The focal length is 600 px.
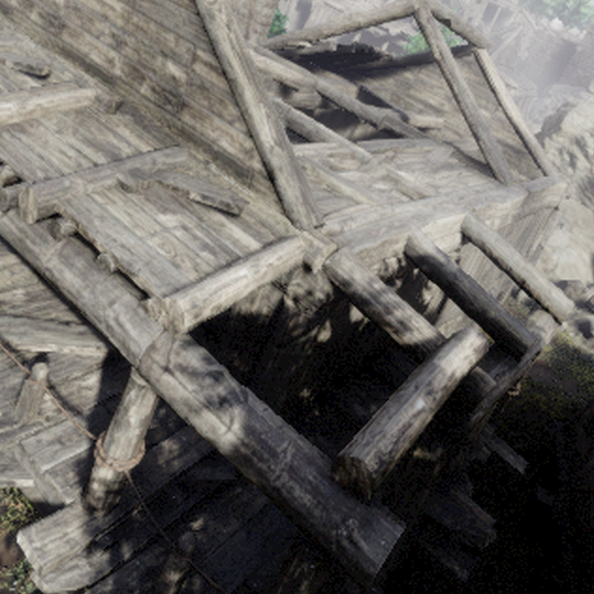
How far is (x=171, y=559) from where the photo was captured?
622cm

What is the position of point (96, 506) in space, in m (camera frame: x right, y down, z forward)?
(-2.22, 2.28, 6.80)

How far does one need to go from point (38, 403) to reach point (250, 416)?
3.26 m

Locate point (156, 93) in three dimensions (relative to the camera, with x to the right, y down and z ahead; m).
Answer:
(-2.04, -2.97, 8.44)

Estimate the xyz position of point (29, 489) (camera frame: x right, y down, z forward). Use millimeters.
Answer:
(-3192, 2257, 7284)

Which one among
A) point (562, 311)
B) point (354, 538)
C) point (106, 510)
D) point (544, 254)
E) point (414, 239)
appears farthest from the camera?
point (544, 254)

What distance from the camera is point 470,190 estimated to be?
13067 millimetres

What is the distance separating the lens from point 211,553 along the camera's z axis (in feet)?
23.6

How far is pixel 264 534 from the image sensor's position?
7.63 meters

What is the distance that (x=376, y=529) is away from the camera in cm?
520

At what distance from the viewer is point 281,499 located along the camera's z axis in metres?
5.42

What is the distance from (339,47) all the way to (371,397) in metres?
12.0

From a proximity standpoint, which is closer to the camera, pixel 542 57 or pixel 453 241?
pixel 453 241

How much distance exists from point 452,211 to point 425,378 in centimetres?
530

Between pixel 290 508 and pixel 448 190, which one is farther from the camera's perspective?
pixel 448 190

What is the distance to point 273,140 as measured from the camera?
7.49m

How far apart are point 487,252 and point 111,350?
664cm

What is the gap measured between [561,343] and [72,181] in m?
17.7

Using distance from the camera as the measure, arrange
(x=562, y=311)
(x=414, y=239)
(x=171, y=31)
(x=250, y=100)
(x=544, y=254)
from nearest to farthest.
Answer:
(x=250, y=100) < (x=171, y=31) < (x=414, y=239) < (x=562, y=311) < (x=544, y=254)

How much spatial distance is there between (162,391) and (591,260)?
23788mm

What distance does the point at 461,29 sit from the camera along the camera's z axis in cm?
1724

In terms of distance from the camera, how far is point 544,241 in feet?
70.3
